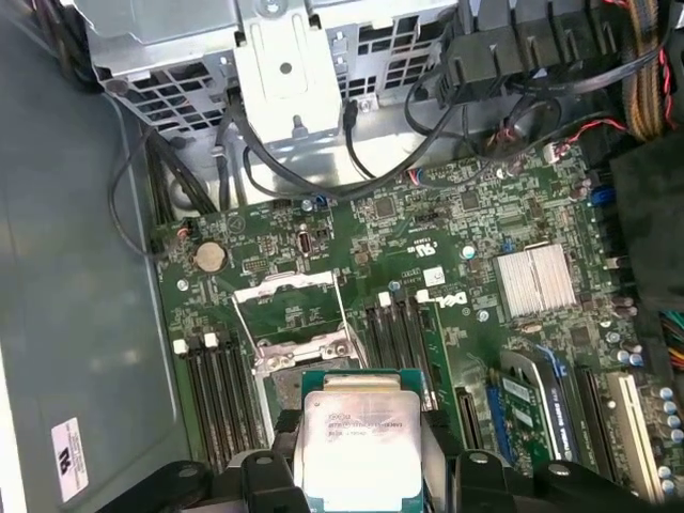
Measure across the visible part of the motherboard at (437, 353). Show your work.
Physical size ≈ 30.9 cm
Edge pixels: (182, 403), (634, 316)
Apparent size = sqrt((634 - 182)^2 + (403 - 316)^2) = 460 px
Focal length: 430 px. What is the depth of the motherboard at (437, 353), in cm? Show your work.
Distance from the camera = focal length * physical size / apparent size = 430 * 30.9 / 460 = 28.9 cm
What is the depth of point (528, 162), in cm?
29.1
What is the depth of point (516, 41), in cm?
22.0
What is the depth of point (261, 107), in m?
0.212
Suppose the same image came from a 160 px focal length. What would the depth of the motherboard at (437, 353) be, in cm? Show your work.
Distance from the camera = focal length * physical size / apparent size = 160 * 30.9 / 460 = 10.7 cm
